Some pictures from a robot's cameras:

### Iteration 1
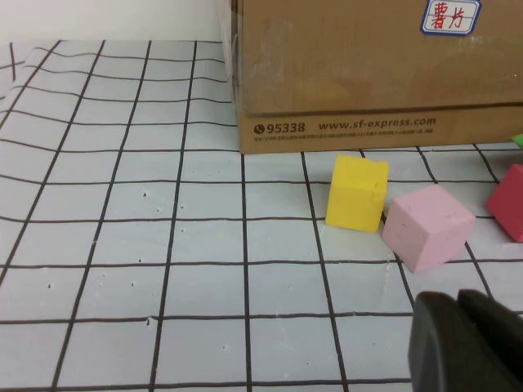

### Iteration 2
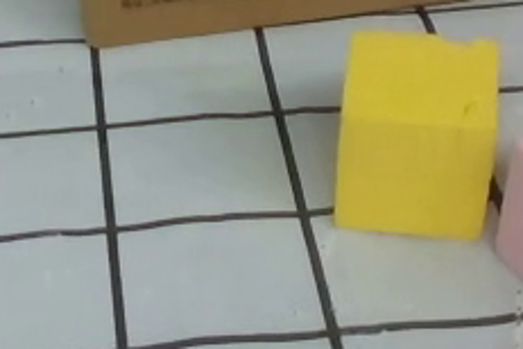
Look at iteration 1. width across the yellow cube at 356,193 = 4 cm
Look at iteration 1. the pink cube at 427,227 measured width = 5 cm
